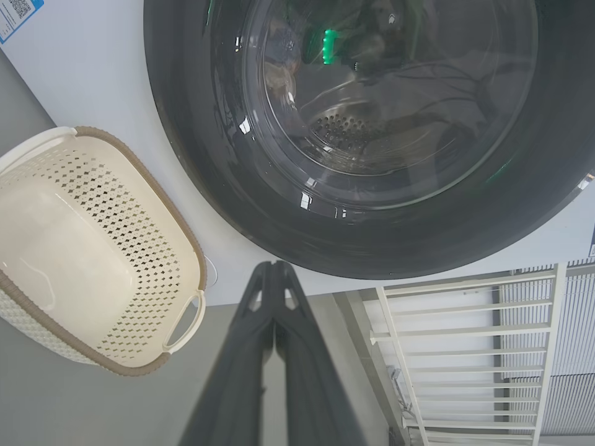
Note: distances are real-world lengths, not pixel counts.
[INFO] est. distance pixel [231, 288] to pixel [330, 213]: 0.253 m
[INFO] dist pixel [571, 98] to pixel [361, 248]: 0.244 m
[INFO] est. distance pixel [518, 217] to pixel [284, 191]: 0.257 m
